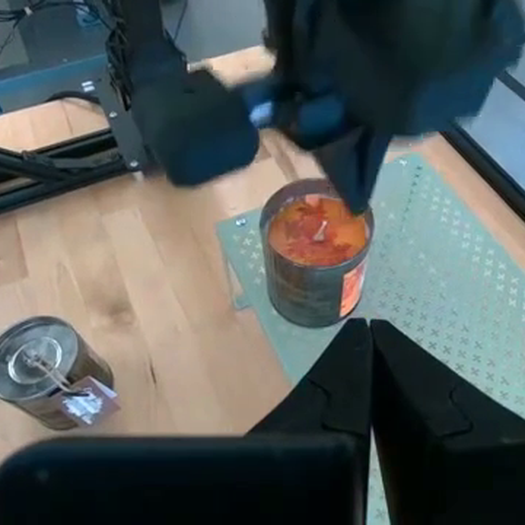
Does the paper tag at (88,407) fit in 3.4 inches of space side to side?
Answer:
yes
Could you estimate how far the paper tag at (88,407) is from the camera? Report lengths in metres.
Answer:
about 0.401 metres
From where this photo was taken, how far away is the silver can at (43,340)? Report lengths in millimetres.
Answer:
about 401 millimetres
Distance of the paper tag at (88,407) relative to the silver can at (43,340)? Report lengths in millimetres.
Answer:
about 69 millimetres
